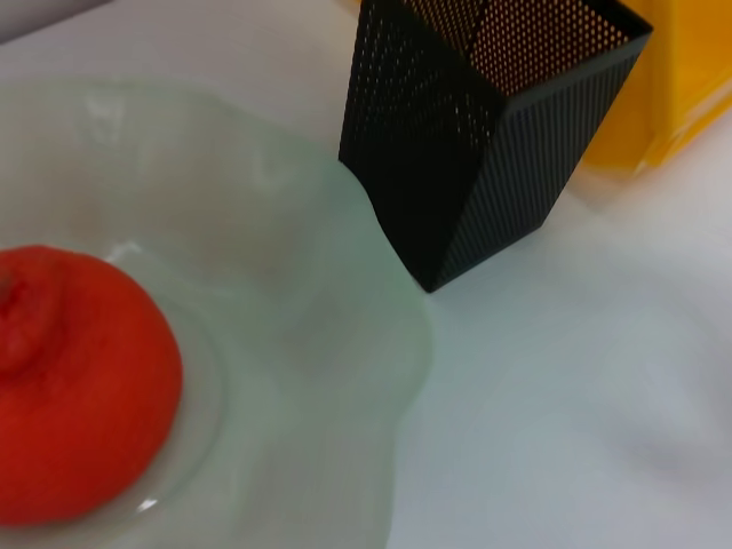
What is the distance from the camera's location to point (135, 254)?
0.283m

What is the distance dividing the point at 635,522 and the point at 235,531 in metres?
0.143

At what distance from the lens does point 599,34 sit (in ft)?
0.828

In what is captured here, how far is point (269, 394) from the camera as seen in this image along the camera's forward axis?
0.257 m

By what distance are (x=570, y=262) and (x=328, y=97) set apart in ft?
0.477

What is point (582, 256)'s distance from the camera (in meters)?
0.320

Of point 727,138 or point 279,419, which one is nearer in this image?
point 279,419

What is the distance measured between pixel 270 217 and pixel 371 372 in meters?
0.071

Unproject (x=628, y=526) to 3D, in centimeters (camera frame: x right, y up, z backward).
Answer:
(9.7, -9.0, -25.3)

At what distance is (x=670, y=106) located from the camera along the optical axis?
0.903 feet

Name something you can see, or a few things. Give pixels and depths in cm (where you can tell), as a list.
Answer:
- orange (69, 390): 19.8 cm
- plate (333, 344): 25.3 cm
- black mesh pen holder (480, 150)

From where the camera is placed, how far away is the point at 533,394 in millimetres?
278

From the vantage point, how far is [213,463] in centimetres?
24.4

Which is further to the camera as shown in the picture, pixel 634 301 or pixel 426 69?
pixel 634 301

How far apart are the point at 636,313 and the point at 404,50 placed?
0.518 feet

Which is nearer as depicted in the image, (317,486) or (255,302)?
(317,486)

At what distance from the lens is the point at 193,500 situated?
236 millimetres

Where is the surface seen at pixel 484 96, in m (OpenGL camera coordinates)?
(0.038, 0.055, -0.213)
